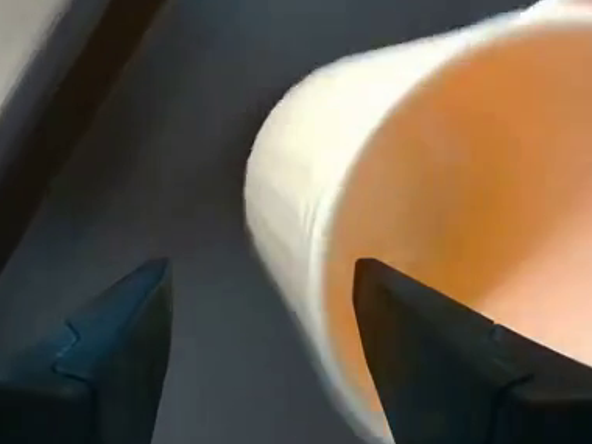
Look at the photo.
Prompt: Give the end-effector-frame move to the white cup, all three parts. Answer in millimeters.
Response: 72 mm to the right; 6 mm up; 20 mm forward.

